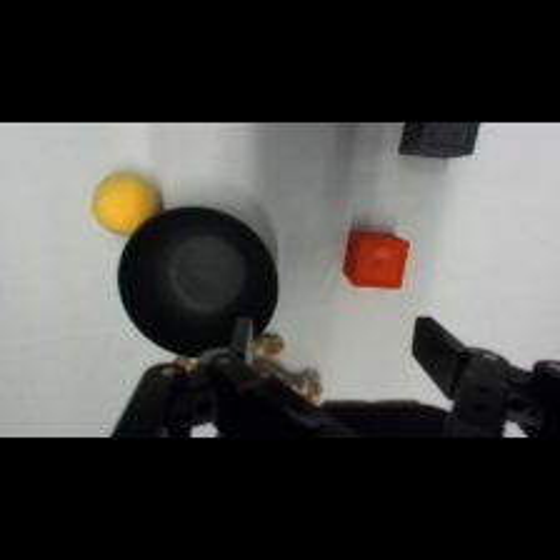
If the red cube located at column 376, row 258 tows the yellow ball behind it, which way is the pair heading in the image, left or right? Right.
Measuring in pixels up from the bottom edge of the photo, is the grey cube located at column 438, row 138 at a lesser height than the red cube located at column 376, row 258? No.
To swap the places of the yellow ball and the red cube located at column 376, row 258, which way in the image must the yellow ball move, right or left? Right.
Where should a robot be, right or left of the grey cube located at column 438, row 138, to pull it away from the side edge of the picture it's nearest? Left.
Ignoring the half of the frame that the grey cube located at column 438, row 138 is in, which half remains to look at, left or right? Left.
